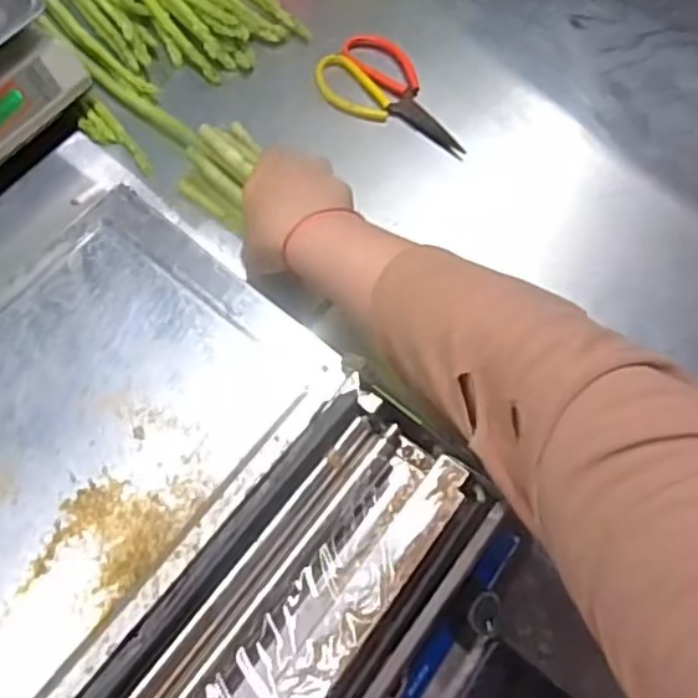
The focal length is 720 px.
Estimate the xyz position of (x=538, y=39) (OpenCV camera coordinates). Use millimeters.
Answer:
(185, -301, 652)

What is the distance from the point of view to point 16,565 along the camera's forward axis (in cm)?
34.3

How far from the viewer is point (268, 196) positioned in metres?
0.498

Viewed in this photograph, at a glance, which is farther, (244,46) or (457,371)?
(244,46)

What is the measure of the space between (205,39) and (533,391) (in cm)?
47.7

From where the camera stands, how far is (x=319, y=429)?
1.164 ft

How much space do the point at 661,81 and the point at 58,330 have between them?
22.01 inches

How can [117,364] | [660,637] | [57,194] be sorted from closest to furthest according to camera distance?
[660,637], [117,364], [57,194]

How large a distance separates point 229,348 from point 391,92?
1.165 ft

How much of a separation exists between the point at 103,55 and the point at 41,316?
354 millimetres

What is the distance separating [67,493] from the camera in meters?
0.352

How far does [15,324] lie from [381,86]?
38.7 centimetres

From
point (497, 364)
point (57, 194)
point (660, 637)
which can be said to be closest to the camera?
point (660, 637)

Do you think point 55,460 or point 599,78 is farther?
point 599,78

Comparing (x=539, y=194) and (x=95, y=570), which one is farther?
(x=539, y=194)

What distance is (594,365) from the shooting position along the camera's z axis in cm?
30.1

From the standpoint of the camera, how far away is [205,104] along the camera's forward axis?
0.639 metres

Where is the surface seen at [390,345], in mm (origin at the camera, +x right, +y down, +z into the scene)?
(23, -4, 388)

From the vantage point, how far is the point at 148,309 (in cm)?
38.1

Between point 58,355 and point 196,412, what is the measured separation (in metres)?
0.076

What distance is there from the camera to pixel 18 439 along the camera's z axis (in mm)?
362

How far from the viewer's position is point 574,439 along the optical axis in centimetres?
27.9

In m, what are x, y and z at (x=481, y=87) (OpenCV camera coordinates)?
(0.126, -0.249, 0.647)
